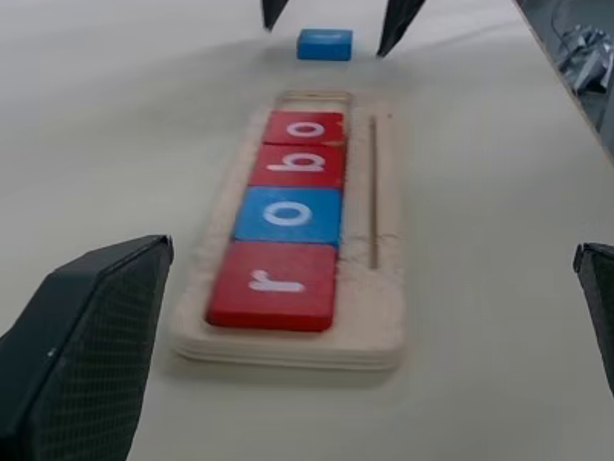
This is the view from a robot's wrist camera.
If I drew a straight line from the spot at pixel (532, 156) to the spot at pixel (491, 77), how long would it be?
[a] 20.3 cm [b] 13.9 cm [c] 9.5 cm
[c] 9.5 cm

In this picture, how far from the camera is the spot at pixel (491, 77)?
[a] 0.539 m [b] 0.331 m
[b] 0.331 m

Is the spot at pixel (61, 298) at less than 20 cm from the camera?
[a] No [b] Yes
[b] Yes

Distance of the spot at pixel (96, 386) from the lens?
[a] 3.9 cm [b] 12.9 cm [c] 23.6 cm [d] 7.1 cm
[d] 7.1 cm

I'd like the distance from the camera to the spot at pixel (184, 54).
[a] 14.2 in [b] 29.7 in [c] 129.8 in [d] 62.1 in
[a] 14.2 in

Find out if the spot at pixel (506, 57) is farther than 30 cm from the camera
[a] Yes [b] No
[a] Yes

